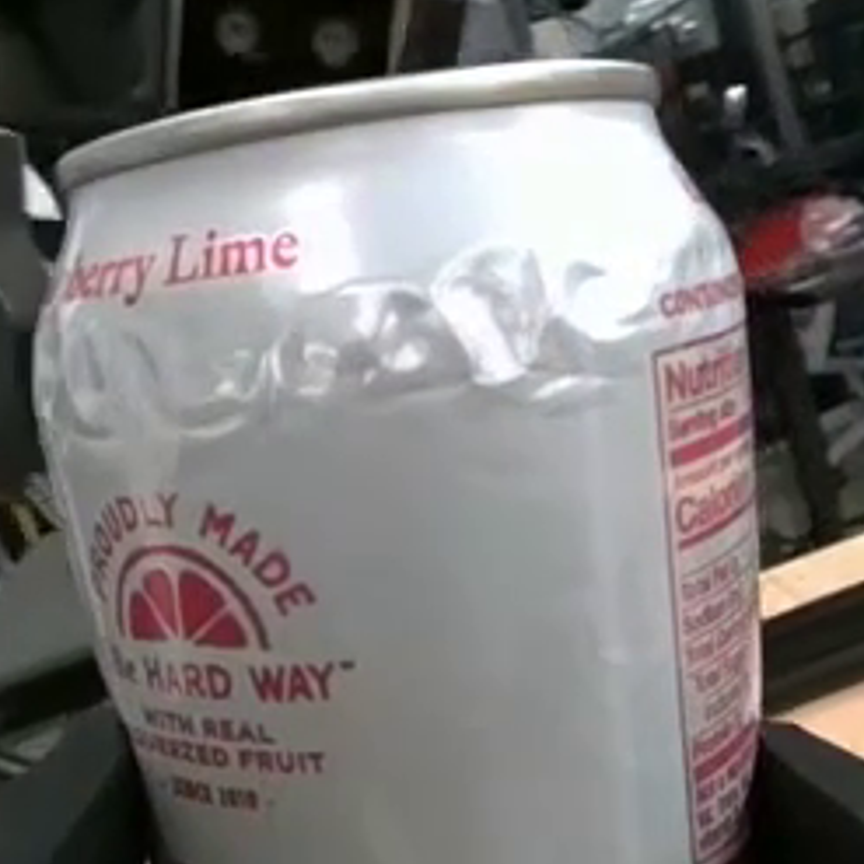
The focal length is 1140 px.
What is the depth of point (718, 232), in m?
0.08
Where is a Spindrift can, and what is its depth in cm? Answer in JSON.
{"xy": [397, 379], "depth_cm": 7.0}
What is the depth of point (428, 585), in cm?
7.4
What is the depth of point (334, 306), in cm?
7.0
